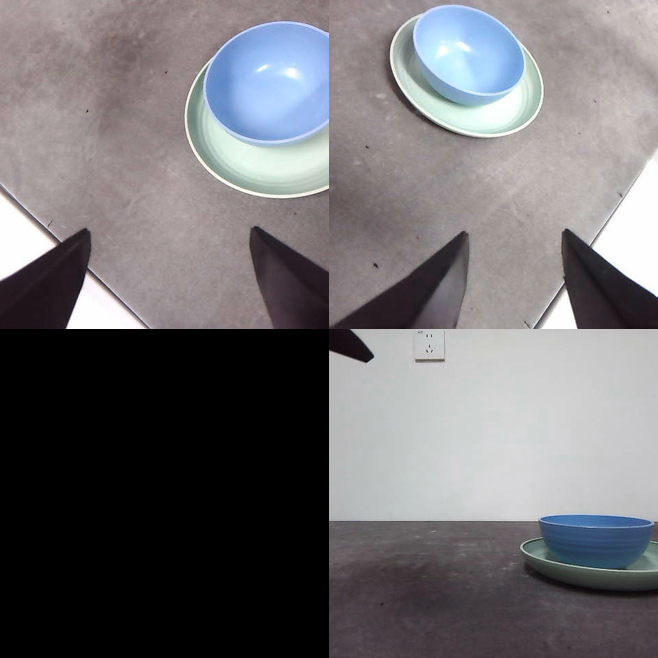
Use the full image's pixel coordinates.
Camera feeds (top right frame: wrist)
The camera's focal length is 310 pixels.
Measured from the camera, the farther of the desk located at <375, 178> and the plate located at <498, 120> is the plate.
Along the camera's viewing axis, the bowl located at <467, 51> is 43.7 cm out.
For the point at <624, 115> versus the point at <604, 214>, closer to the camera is the point at <604, 214>.
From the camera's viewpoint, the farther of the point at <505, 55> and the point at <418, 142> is the point at <505, 55>.
